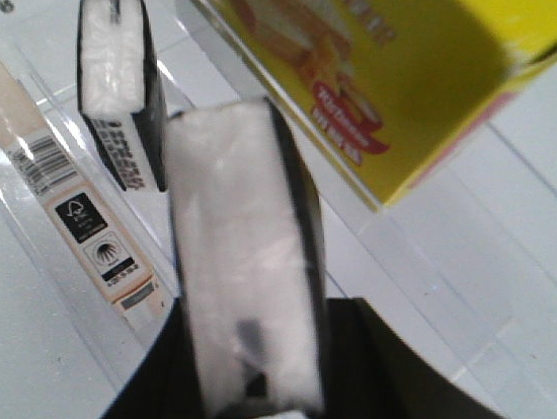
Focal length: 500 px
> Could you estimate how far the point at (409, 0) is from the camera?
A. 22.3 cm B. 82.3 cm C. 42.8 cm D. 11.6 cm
D.
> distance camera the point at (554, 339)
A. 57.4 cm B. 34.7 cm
B.
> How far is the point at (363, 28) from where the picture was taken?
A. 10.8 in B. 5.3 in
B.
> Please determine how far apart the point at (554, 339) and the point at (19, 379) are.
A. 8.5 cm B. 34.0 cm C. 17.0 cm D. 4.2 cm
B.
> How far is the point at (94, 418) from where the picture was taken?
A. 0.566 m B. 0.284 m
B.
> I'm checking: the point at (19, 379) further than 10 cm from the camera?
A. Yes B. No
A.
